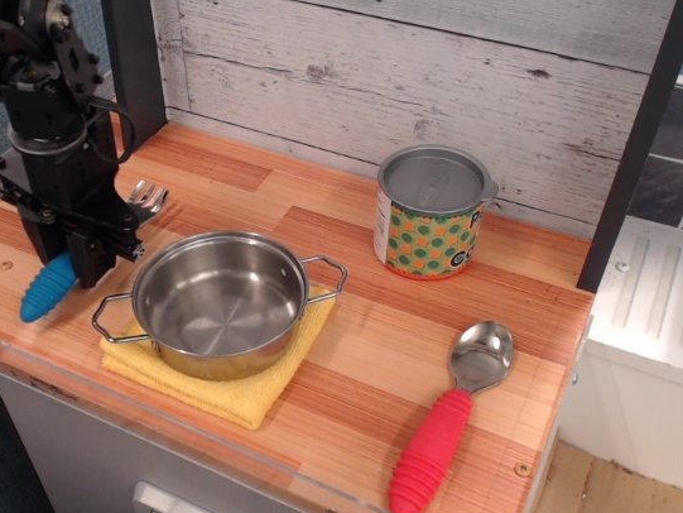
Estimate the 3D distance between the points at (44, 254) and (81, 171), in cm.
7.5
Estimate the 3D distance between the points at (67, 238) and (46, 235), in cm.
2.3
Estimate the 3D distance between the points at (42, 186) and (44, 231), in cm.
4.4
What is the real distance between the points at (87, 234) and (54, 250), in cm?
5.1
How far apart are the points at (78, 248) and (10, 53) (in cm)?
12.6
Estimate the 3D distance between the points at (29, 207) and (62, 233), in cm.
3.3
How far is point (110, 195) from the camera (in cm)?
43.8
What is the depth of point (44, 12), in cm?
33.8
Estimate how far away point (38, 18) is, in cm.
33.3
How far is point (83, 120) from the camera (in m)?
0.410
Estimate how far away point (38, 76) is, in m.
0.378
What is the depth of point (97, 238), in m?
0.442
